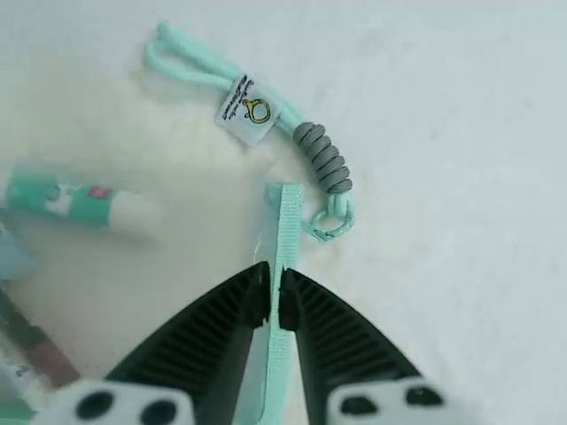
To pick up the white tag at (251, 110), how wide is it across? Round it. 1 in
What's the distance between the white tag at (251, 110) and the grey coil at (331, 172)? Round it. 2 in
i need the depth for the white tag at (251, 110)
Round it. 9 in
